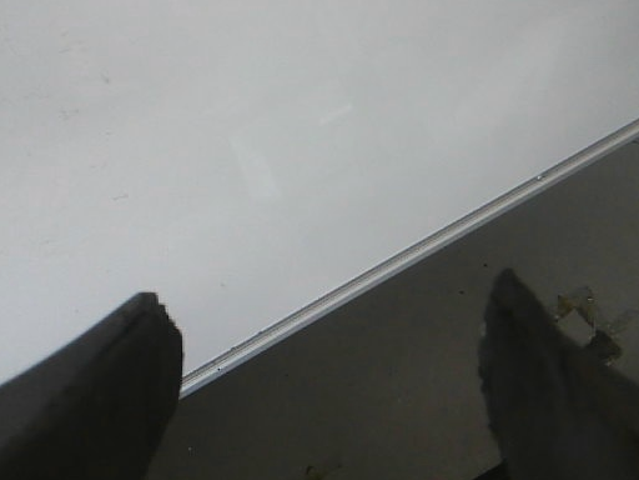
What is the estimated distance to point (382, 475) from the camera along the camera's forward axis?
3.432ft

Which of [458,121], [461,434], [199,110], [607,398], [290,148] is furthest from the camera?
[461,434]

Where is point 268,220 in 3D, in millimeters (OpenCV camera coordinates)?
(-32, -12, 392)

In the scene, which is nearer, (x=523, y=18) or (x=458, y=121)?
(x=523, y=18)

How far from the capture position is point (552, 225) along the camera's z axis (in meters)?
1.130

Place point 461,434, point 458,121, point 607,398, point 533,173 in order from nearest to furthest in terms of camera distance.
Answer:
point 607,398 → point 458,121 → point 533,173 → point 461,434

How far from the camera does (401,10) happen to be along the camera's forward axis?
337mm

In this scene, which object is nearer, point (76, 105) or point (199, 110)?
point (76, 105)

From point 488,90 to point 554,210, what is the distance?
2.669 feet

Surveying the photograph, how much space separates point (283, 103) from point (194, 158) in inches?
2.36

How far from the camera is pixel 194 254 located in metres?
0.386

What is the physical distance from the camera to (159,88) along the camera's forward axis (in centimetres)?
31.7

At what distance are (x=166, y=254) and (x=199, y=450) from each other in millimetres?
803

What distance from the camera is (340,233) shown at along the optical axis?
0.421m

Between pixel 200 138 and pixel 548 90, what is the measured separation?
0.785 feet

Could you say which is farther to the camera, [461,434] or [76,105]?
[461,434]

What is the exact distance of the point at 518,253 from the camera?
1123 millimetres

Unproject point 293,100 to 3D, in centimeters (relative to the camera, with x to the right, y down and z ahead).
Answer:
(-1.5, -8.0, 34.8)

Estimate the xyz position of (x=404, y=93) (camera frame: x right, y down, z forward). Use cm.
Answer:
(5.3, -9.0, 37.1)

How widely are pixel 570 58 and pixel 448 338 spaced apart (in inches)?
29.88

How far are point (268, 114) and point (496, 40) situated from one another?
0.150 m

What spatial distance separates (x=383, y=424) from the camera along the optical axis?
107.0 centimetres

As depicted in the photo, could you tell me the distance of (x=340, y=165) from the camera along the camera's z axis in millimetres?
386
